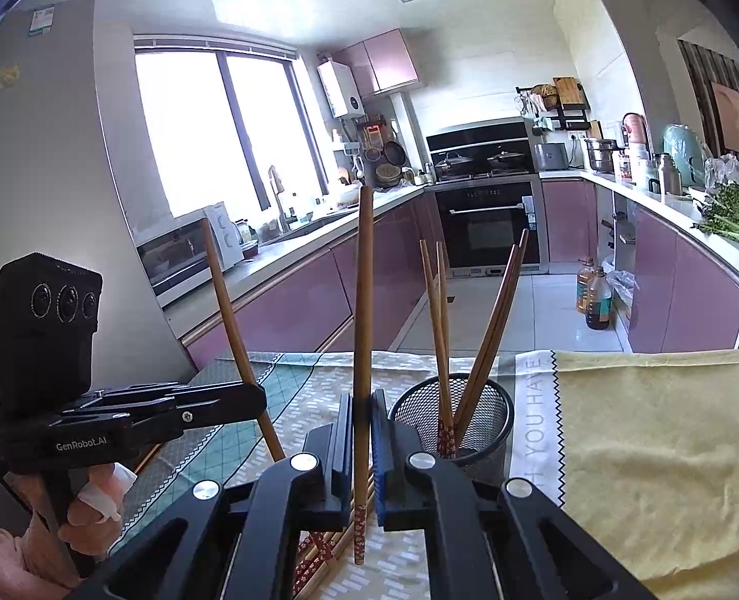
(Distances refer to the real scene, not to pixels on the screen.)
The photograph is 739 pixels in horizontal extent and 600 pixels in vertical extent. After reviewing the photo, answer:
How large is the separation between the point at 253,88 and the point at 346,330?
72.29 inches

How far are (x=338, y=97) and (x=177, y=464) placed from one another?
263.6cm

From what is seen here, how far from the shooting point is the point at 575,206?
183.6 centimetres

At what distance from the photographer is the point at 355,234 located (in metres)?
1.421

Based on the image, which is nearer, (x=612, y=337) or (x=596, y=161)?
(x=612, y=337)

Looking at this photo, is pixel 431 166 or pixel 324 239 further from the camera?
pixel 431 166

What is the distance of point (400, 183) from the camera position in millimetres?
2675

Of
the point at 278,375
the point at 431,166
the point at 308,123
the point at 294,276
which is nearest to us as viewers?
the point at 278,375

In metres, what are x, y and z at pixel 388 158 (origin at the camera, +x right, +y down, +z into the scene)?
(0.180, -1.301, 2.679)

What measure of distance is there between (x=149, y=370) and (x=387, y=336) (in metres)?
1.310

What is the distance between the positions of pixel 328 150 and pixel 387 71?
0.943m

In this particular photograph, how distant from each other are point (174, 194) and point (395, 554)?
1.633 metres

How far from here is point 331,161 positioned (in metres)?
2.312

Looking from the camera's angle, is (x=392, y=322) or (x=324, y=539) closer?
(x=324, y=539)

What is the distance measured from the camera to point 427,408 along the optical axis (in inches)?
9.25

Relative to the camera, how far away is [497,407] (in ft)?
0.669

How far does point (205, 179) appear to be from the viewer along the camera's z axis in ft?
4.720

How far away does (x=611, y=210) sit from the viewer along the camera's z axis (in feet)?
4.336

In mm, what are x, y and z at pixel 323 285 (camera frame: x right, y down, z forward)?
(-176, -56, 1189)

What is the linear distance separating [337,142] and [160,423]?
251.0 cm

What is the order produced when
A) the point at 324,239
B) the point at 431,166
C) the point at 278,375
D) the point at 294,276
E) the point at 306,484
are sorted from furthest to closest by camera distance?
the point at 431,166 → the point at 324,239 → the point at 294,276 → the point at 278,375 → the point at 306,484

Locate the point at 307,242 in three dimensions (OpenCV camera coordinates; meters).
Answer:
(-0.227, -0.213, 1.129)

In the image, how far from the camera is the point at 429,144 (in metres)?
2.517
